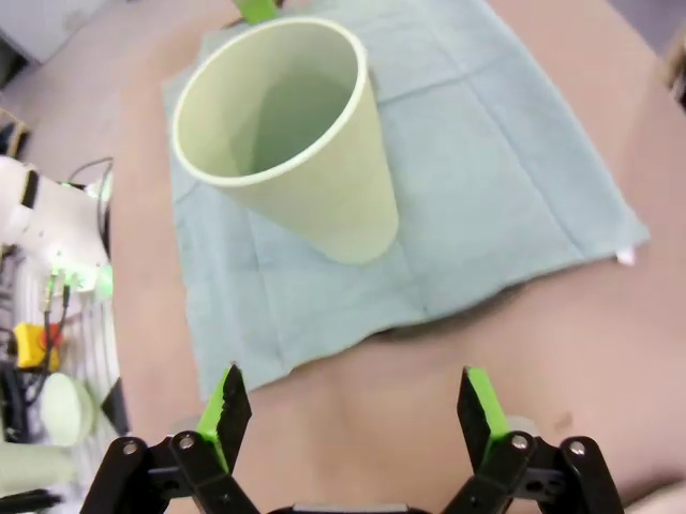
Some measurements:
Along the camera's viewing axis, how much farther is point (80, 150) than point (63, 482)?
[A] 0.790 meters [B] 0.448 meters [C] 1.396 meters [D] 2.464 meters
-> [C] 1.396 meters
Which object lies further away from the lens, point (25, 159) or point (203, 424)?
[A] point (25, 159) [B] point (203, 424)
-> [A] point (25, 159)
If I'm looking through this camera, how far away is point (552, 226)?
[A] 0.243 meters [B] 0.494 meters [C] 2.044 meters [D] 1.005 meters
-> [A] 0.243 meters
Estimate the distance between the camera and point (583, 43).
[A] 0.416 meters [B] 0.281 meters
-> [B] 0.281 meters
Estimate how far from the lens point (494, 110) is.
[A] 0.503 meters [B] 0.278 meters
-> [B] 0.278 meters
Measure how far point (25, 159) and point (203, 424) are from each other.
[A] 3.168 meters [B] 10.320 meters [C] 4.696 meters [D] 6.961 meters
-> [A] 3.168 meters
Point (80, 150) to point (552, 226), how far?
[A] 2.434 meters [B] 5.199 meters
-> [A] 2.434 meters
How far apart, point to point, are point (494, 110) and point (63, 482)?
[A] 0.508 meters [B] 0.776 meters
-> [B] 0.776 meters
